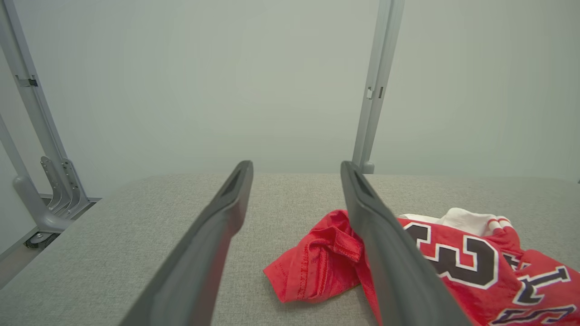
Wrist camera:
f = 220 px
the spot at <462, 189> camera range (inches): 16
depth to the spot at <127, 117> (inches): 26
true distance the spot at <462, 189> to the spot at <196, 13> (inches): 29
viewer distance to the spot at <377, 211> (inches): 3
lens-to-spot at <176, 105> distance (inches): 26
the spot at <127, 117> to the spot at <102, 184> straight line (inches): 12
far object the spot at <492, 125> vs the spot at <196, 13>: spot at <492, 125>
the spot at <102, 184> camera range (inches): 30
